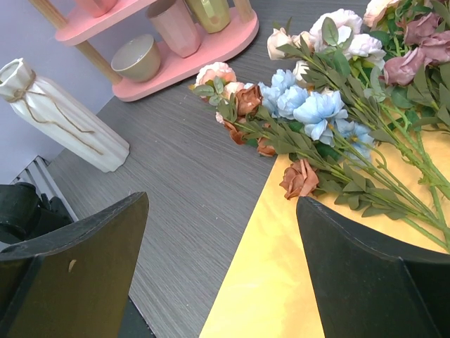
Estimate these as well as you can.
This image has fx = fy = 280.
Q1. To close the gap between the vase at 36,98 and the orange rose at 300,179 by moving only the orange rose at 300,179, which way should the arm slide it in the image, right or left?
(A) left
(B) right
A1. A

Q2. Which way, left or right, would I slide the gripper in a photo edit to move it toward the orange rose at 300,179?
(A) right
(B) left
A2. A

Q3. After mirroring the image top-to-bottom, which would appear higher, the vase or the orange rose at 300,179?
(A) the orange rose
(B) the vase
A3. A

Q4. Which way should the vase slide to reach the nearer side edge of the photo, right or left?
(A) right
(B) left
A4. B

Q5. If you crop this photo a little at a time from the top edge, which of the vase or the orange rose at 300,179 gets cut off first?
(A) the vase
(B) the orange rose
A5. A

